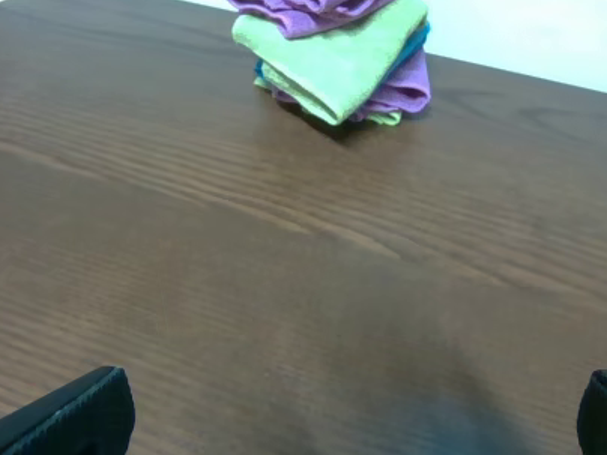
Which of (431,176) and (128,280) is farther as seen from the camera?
(431,176)

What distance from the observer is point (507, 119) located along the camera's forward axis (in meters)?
0.469

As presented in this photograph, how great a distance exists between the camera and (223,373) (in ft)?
0.851

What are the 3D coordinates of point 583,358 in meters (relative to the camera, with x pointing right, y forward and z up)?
(0.164, 0.271, -0.077)

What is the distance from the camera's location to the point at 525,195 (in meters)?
0.381

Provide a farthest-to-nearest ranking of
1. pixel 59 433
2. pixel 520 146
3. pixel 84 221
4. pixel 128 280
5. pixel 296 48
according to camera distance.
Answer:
pixel 520 146, pixel 296 48, pixel 84 221, pixel 128 280, pixel 59 433

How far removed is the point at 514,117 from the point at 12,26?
0.539 metres

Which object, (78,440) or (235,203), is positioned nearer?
(78,440)

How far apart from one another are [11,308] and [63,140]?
0.542 ft

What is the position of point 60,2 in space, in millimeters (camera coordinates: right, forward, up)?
(-289, 609, 271)

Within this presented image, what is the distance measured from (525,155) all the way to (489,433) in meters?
0.273

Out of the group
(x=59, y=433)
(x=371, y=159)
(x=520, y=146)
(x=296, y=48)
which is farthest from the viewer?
(x=520, y=146)

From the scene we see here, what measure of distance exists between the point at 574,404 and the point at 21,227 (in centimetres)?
34.9

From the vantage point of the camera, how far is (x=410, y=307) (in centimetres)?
29.4

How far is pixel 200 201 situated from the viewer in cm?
35.7

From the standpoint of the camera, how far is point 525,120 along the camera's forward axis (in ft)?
1.540

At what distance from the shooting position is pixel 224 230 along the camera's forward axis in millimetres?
336

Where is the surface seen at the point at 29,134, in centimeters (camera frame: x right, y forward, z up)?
(-21.5, 40.5, 7.4)

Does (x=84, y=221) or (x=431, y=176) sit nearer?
(x=84, y=221)

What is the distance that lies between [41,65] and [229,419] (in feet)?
1.349

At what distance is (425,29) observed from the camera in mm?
433

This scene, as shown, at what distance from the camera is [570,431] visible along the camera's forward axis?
9.42 inches

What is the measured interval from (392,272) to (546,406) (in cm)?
11.7
